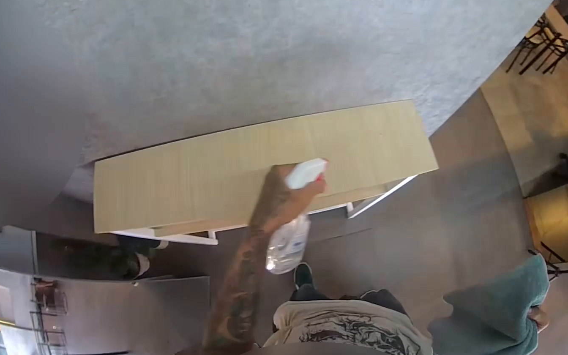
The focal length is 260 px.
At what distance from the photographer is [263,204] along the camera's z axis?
0.381 m

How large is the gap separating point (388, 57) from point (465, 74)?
0.840 feet

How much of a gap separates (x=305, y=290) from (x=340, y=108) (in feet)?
2.091

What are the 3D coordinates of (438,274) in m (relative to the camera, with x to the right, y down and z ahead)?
(1.094, 0.745, 1.566)

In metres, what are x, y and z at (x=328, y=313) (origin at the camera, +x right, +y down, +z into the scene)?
(0.078, 0.267, 0.450)

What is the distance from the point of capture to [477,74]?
0.490 m

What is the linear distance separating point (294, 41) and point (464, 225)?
67.29 inches

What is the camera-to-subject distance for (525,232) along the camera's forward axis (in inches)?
50.80

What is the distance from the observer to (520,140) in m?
1.460

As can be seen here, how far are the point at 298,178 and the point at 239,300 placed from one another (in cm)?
21.2

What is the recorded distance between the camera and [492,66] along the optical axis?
45.7cm

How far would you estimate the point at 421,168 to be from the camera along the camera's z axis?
1.803 feet

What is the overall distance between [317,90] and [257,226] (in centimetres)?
30.0

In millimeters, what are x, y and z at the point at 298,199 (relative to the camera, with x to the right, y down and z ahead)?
(21, 32, 379)

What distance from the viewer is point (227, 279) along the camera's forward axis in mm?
369

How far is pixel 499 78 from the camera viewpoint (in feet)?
5.708

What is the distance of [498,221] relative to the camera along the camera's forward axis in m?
1.350
